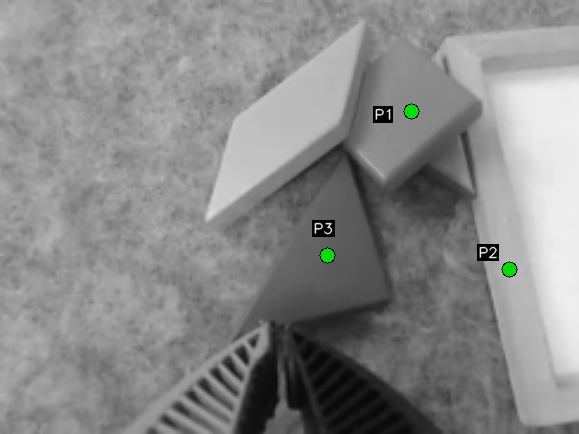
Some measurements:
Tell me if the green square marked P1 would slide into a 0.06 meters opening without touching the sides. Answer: yes
